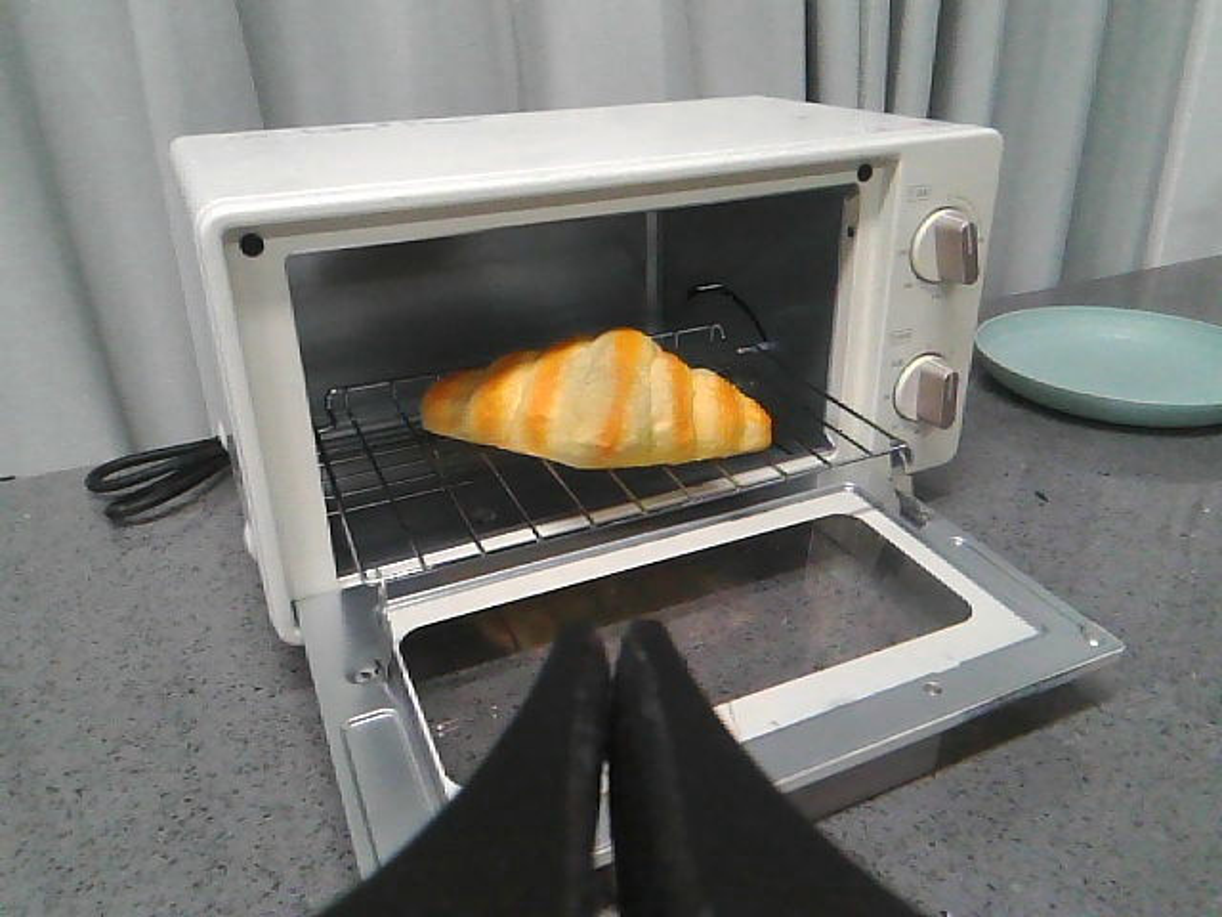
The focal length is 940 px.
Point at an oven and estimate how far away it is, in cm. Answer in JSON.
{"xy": [795, 247], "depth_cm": 49.4}
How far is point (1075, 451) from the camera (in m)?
0.59
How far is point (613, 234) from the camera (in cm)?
57.5
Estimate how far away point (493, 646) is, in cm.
42.9
